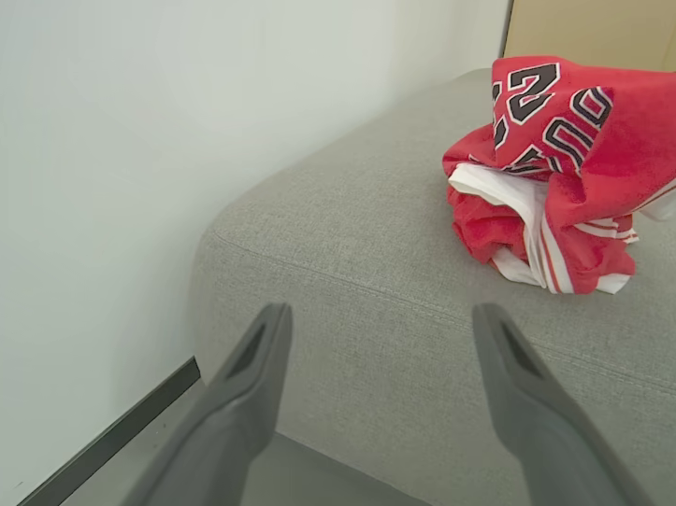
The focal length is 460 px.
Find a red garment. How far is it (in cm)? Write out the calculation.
Location: (597, 131)
Edges: (568, 291), (596, 68)
Size in pixels = sqrt((596 - 568)^2 + (291 - 68)^2) = 225 px
True size: about 15.7 cm
Distance from the camera = focal length * true size / size in pixels = 460 * 15.7 / 225 = 32.1 cm
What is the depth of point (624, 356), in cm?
32.5
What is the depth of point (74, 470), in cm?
52.2
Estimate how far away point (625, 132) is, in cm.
29.7
